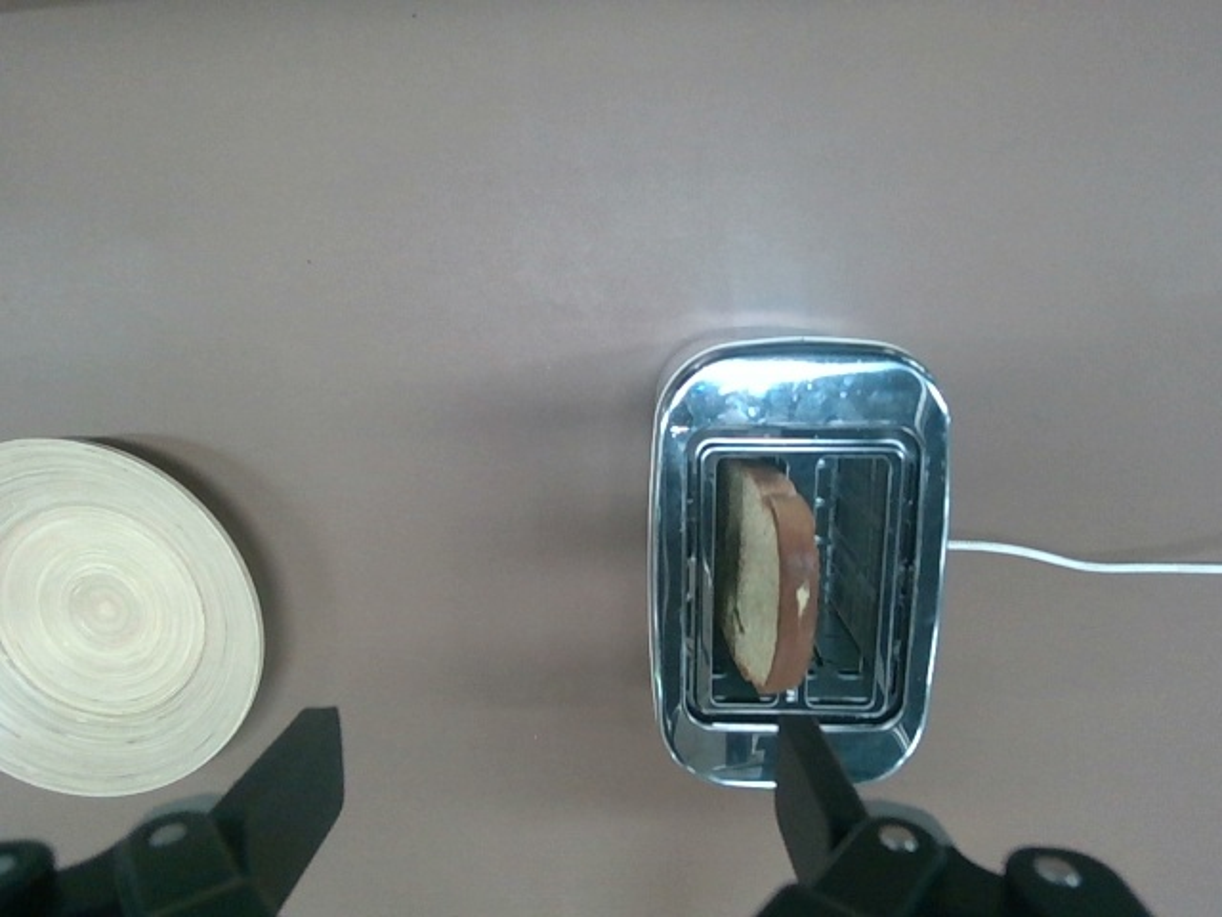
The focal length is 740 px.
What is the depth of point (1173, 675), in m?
0.573
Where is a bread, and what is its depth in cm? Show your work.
Pixel: (766, 597)
Edges: (761, 692), (772, 467)
Apparent size = sqrt((772 - 761)**2 + (692 - 467)**2) = 225 px
True size ~ 11.1 cm
Depth = focal length * true size / apparent size = 740 * 11.1 / 225 = 36.5 cm
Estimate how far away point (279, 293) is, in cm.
56.1
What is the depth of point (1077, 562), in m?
0.560
